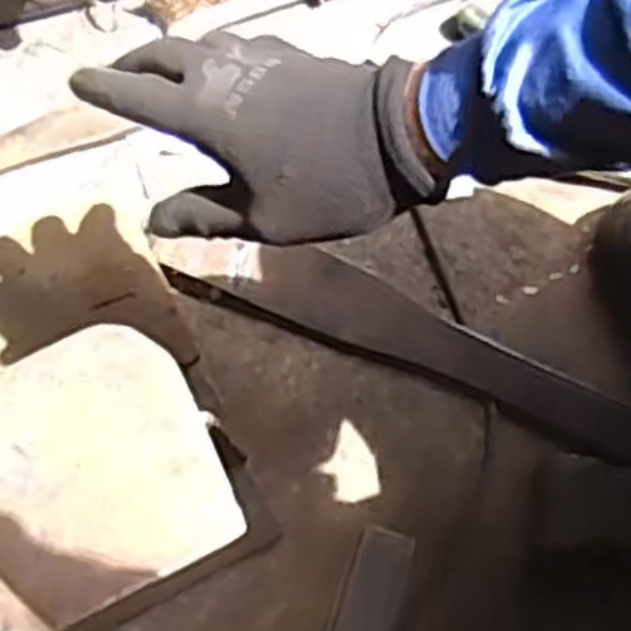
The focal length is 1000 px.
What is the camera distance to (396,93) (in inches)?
17.10

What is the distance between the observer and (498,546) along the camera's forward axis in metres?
0.718

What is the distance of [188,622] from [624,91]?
0.498 m

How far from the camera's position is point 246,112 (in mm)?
450

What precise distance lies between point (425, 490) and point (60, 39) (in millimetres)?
472

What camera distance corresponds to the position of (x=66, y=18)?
83.1 cm

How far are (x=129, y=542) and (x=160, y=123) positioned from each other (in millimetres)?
196

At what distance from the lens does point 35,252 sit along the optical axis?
0.736 metres

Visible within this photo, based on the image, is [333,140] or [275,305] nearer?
[333,140]

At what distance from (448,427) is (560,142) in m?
0.387

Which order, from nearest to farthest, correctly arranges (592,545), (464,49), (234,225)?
1. (464,49)
2. (234,225)
3. (592,545)

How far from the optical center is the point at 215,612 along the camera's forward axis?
0.713 metres

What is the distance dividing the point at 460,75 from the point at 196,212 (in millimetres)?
150

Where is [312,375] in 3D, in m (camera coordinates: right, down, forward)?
(-0.002, 0.043, 0.753)

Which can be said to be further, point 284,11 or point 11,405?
point 284,11

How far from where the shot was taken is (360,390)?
29.61 inches

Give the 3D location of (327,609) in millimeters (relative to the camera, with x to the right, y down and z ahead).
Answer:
(9, 200, 712)

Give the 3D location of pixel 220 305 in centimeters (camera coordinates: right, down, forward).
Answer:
(-7.2, -0.9, 76.5)

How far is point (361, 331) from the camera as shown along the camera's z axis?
74.6 cm

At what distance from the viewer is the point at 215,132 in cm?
45.8

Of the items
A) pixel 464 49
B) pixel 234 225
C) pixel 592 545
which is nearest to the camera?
pixel 464 49

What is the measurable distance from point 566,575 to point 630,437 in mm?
107

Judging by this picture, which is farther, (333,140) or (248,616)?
(248,616)
